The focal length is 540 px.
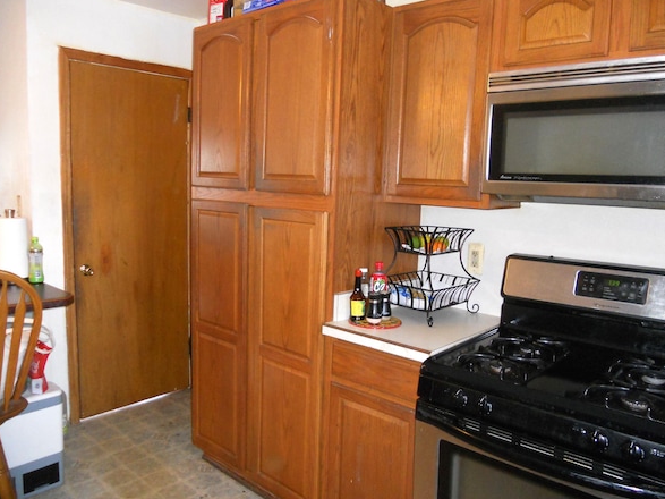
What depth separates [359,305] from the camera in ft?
6.53

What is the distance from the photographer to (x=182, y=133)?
3.24 m

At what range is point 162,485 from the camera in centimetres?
241

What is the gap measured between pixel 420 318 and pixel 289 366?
1.80 ft

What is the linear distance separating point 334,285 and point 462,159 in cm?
63

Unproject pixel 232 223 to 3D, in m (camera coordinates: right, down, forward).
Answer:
(-0.42, -0.11, 2.28)

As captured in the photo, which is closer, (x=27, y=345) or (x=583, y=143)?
(x=583, y=143)

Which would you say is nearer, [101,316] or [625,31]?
[625,31]

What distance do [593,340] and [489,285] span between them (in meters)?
0.44

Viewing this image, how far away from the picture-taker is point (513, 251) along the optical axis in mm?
2101

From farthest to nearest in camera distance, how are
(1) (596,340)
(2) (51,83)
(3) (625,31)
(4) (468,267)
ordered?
(2) (51,83) > (4) (468,267) > (1) (596,340) > (3) (625,31)

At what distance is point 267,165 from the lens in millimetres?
2136

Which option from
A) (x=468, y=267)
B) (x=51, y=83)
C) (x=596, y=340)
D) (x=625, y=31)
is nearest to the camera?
(x=625, y=31)

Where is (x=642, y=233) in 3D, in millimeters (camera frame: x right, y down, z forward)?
(1036, -55, 1812)

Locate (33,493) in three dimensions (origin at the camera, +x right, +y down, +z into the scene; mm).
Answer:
(-1280, 1044, 2312)

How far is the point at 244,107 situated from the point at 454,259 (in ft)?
3.51

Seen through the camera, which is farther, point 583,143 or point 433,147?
point 433,147

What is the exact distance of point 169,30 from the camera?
3.15m

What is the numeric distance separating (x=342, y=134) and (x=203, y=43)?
0.91 meters

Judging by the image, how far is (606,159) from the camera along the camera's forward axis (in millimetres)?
1577

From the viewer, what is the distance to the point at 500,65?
1.77 m

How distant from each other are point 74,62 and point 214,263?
1.37m

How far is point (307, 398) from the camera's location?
206cm
